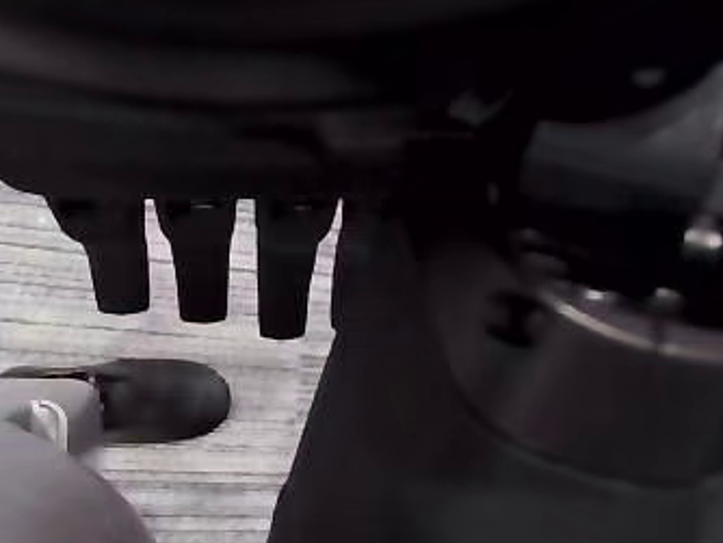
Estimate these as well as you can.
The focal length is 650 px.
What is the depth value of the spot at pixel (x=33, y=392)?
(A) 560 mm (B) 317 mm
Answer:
B
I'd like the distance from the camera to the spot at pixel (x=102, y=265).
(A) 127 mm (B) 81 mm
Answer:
A
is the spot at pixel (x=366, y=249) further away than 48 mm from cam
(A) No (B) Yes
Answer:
B
